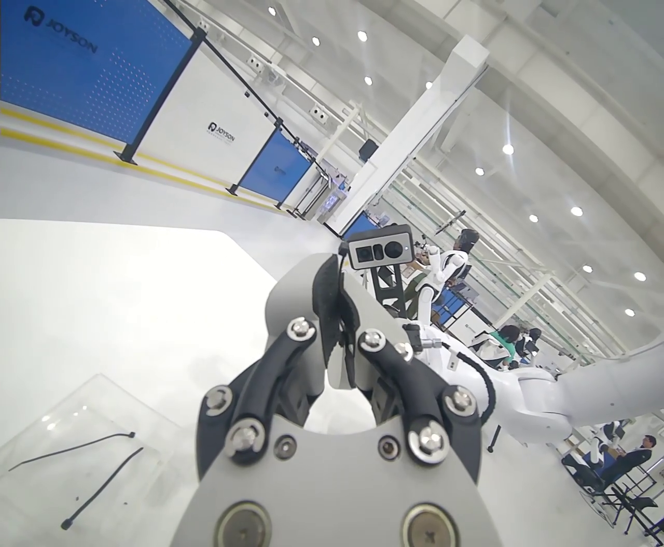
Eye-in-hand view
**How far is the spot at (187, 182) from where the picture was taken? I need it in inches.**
Roughly 104.2 inches

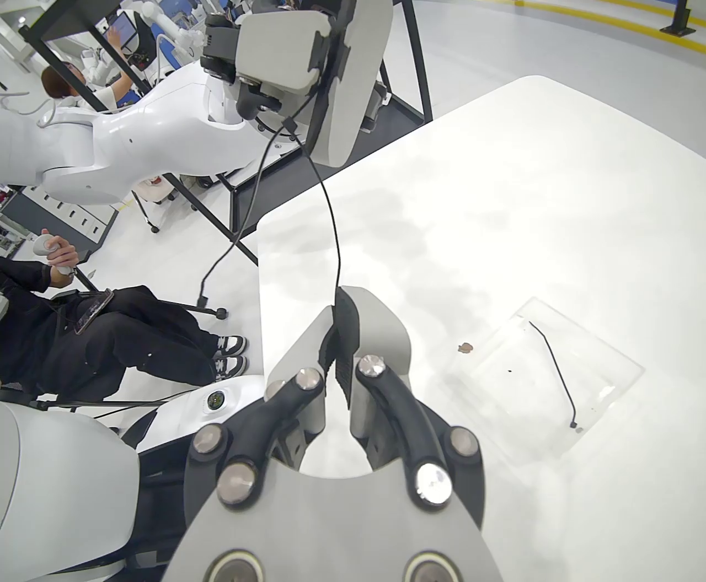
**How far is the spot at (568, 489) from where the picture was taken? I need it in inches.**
Roughly 7.3 inches

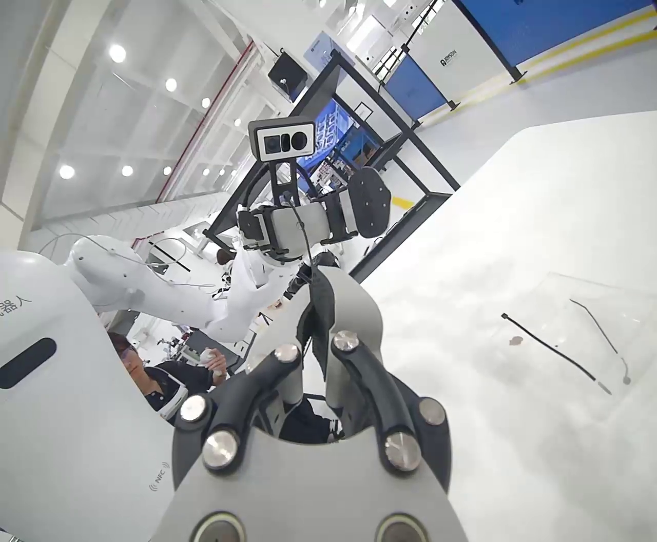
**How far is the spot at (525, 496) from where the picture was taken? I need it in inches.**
Roughly 6.7 inches

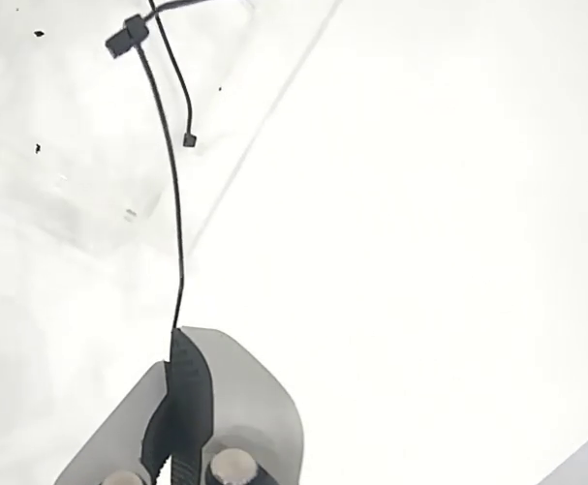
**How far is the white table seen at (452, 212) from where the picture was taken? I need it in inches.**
Roughly 11.5 inches

